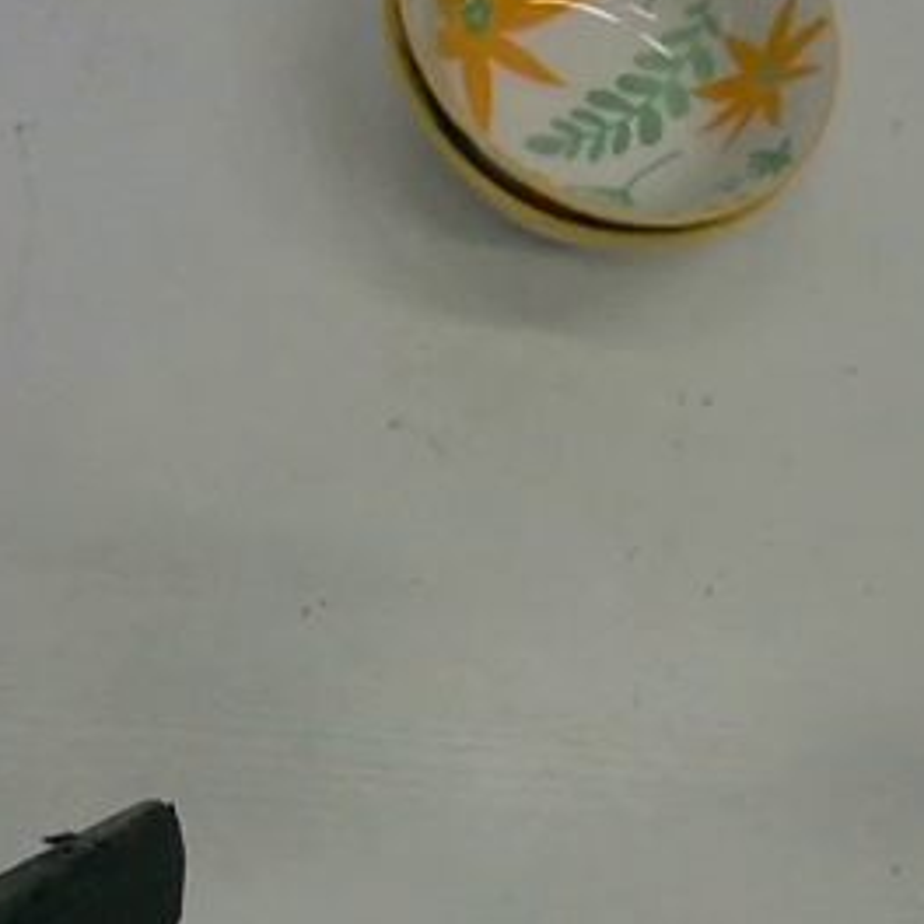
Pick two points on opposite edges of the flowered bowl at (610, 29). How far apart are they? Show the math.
Actual span ≈ 12.4 cm
Edge pixels: (386, 29), (838, 29)
Span in pixels = 838 - 386 = 452 px
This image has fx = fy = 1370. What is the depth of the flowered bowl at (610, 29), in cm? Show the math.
Distance from the camera = focal length · actual span / span in pixels = 1370 · 12.4 / 452 = 37.6 cm
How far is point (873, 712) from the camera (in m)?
0.42
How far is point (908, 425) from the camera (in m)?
0.44
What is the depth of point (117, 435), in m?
0.36
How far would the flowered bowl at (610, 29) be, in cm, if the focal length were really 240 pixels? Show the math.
Distance from the camera = focal length · actual span / span in pixels = 240 · 12.4 / 452 = 6.6 cm
